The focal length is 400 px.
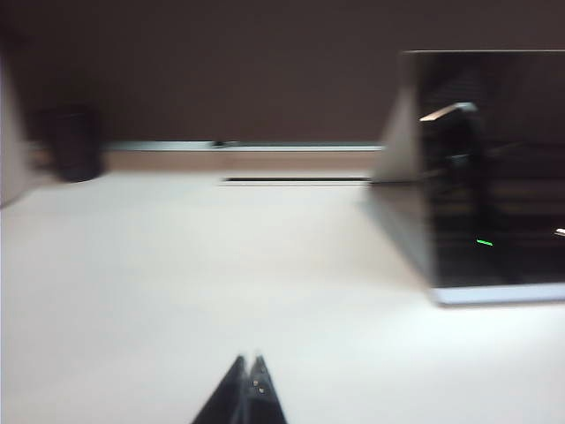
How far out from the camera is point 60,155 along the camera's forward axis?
1.848 feet

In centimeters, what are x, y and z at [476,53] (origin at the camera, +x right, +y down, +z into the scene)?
(18.2, -15.6, 39.3)

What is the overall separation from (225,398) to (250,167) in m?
0.571

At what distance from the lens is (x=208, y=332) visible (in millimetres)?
321

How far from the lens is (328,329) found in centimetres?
32.3

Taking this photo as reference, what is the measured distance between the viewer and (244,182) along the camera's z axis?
0.585 m

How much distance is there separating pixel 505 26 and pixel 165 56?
520mm

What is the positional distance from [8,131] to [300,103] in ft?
1.343

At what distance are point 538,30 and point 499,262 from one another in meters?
0.448

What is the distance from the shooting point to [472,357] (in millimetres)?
299

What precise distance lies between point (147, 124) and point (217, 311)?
0.440 m

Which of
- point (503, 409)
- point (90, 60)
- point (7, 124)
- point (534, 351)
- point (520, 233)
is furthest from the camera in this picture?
point (90, 60)

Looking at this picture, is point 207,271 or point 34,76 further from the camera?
point 34,76

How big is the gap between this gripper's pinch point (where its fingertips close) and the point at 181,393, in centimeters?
20.5

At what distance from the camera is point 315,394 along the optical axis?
27.0cm

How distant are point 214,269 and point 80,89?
43.6cm

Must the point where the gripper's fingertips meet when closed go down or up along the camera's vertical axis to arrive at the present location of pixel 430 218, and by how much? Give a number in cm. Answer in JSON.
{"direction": "up", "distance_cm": 3.3}

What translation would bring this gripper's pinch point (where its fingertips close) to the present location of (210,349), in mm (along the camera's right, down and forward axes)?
(-51, 66, 211)

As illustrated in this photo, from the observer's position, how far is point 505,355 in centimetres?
30.0

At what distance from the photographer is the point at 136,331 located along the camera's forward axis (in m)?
0.322

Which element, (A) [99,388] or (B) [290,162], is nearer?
(A) [99,388]

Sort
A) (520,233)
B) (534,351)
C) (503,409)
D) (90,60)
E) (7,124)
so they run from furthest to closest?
(90,60)
(7,124)
(520,233)
(534,351)
(503,409)

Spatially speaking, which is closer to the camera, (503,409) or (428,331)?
(503,409)

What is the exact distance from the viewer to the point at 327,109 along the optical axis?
26.18 inches

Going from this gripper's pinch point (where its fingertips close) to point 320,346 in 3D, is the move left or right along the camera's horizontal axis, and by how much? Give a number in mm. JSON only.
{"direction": "right", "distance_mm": 33}

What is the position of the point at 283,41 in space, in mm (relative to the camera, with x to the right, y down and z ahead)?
(-9, -260, 612)

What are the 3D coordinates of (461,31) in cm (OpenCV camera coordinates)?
(26.0, -27.5, 61.1)
